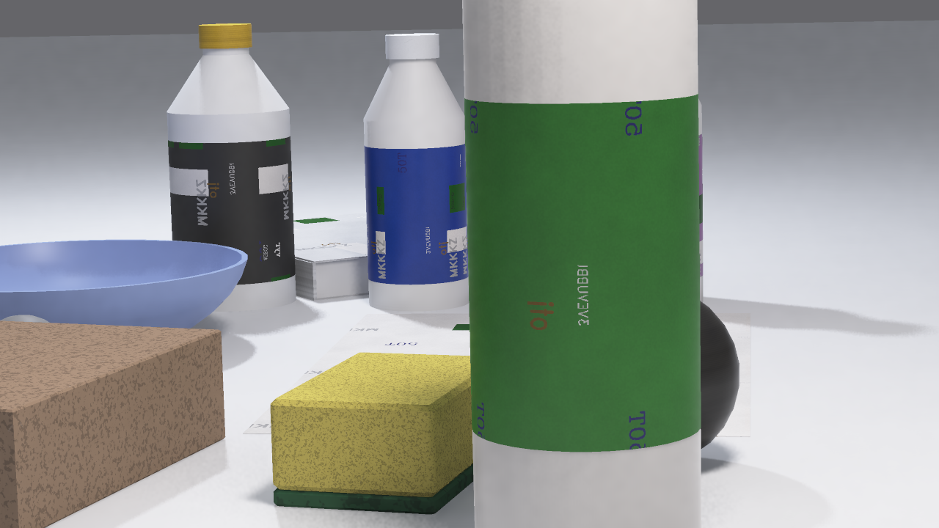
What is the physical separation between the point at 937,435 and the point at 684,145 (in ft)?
0.805

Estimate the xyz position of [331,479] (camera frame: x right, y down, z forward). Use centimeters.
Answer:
(-4.9, 7.7, 77.4)

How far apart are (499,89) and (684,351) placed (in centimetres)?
10.3

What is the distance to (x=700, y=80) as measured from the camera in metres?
3.185

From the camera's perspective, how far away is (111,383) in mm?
801

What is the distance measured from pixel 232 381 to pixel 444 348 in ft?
0.398

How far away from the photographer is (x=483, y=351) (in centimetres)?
69.8

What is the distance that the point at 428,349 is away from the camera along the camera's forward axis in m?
1.082

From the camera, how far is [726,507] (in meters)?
0.767

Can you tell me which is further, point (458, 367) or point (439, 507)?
point (458, 367)

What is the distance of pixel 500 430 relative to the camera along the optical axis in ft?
2.278

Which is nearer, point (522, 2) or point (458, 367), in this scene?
point (522, 2)

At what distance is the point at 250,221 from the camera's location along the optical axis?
120.9 cm

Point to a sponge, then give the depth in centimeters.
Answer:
(375,435), 76.6 centimeters

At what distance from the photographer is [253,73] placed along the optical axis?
1217 millimetres

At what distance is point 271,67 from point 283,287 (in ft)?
8.624

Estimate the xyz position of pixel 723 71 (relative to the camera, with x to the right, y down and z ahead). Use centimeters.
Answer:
(39.9, -30.2, 339.2)
